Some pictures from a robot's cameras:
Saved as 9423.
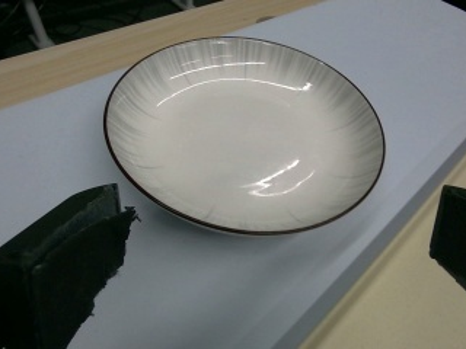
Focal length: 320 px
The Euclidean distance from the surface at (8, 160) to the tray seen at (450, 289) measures 11.2 inches.
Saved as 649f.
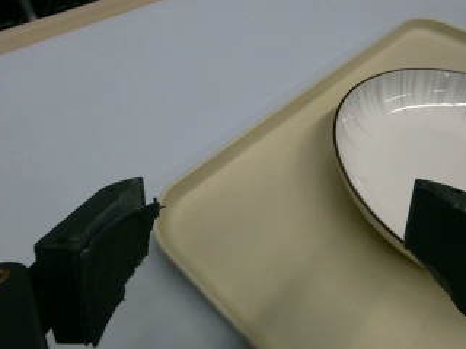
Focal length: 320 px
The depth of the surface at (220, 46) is 13.0 inches.
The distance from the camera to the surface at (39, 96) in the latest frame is 11.0 inches.
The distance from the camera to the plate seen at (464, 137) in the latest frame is 9.6 inches.
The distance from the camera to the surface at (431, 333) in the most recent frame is 6.2 inches.
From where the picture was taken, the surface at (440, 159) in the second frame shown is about 9.1 inches away.
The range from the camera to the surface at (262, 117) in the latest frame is 10.4 inches.
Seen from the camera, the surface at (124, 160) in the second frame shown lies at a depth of 9.3 inches.
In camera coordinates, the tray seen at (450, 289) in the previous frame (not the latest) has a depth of 7.0 inches.
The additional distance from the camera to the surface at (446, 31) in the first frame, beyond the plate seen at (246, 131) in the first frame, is 6.2 inches.
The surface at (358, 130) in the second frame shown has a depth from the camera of 9.2 inches.
